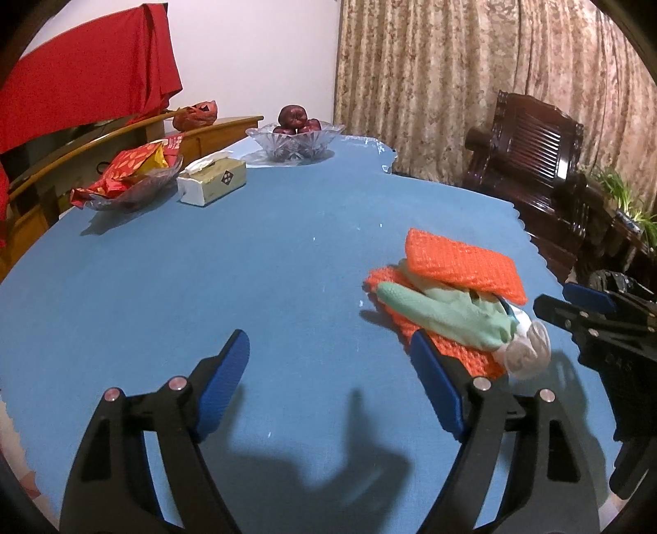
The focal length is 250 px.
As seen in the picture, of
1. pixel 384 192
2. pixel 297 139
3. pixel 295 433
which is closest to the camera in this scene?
pixel 295 433

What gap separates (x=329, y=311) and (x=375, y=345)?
5.4 centimetres

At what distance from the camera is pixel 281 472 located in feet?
0.393

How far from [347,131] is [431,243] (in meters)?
2.492

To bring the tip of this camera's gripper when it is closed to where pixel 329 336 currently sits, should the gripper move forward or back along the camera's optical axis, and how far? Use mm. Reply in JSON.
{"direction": "forward", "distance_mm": 78}

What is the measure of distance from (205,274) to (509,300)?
322 millimetres

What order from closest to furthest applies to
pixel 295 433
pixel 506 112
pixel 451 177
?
pixel 295 433 < pixel 506 112 < pixel 451 177

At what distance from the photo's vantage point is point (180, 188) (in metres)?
0.409

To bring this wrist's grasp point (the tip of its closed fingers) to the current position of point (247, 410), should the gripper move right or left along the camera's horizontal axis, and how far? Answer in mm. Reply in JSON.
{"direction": "left", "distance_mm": 59}

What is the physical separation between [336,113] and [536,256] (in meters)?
2.533

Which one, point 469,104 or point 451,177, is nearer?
point 469,104

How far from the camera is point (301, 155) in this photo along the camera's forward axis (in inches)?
23.79

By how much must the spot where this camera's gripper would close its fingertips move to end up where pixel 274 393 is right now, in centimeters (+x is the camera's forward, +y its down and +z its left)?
(3.5, 5.6, 4.1)

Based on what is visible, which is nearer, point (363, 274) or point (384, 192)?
point (363, 274)

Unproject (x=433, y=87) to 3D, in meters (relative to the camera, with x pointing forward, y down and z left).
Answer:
(1.592, -1.537, -0.873)

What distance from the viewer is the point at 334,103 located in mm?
2209

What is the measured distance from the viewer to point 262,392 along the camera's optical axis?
0.166 m

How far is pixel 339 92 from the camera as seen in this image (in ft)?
6.892

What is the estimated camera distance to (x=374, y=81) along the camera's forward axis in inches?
72.83

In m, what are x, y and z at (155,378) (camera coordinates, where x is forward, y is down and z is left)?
(0.162, 0.092, 0.148)

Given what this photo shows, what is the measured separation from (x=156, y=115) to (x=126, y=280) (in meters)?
1.061

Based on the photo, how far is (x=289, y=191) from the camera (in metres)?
0.446

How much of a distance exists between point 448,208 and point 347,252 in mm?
236

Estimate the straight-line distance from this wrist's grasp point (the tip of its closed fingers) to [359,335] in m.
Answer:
0.086

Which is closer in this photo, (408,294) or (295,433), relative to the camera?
(295,433)

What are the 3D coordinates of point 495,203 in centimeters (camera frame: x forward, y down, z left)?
(43.9, -14.0, -35.0)

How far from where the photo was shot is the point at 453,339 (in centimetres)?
18.2
